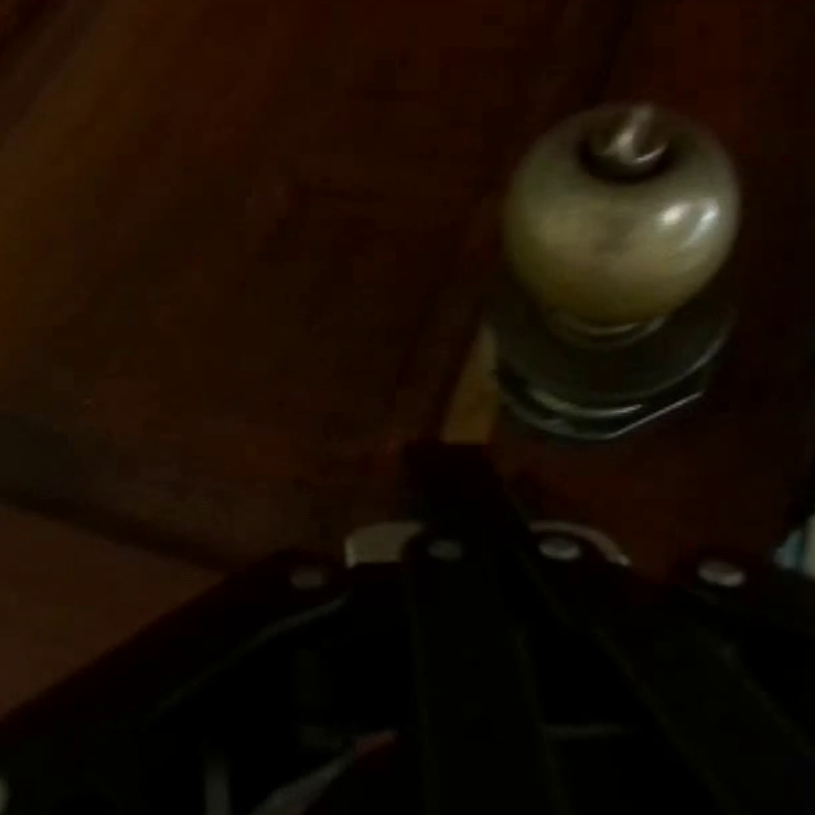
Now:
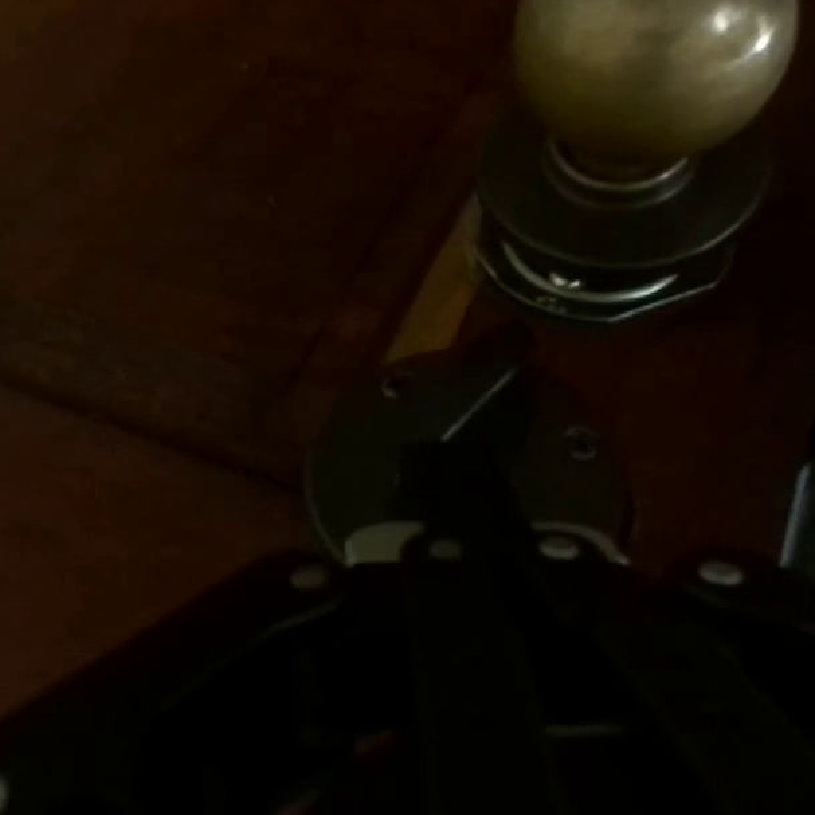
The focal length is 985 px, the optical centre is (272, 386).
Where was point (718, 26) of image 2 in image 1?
[668, 220]
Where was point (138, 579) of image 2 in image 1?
hidden
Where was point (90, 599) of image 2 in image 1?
hidden
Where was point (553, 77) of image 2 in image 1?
[536, 269]
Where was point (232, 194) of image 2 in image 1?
[282, 322]
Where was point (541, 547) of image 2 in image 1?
on the gripper
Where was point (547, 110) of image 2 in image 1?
[535, 290]
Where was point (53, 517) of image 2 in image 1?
hidden
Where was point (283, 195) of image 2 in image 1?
[326, 320]
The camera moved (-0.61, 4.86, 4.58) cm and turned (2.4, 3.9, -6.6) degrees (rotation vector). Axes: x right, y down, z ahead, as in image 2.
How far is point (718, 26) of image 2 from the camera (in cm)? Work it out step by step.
Same point in image 1: (668, 220)
Lens distortion: small
With the camera's turn undone = (668, 220) rotated by (-2.4, -3.9, 6.6) degrees = (604, 307)
Parallax in y = 307 - 26 = 281 px
Pixels from centre = 307 - 386 = -79 px
Depth = (focal length * move down - pixels from centre * move ahead) / parallax = (985 * 4.86 - (-79) * 4.58) / 281 = (4787.1 - (-361.82)) / 281 = 5148.92 / 281 = 18.3 cm
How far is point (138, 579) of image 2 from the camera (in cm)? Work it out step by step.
Same point in image 1: hidden, so can't triangulate
Depth ≈ 19.8 cm
